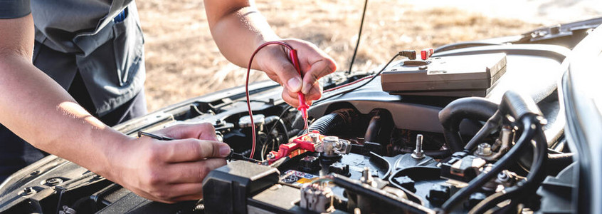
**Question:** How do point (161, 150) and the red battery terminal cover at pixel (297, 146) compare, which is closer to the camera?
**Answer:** I'd say point (161, 150).

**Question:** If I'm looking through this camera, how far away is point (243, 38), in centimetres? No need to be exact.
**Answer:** Around 102 cm.

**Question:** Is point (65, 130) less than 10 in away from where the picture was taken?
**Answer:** no

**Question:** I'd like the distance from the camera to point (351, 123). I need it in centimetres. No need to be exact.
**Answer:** I'd estimate 97 cm.

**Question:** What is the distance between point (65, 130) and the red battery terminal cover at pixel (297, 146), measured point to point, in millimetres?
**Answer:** Estimated: 269 mm.

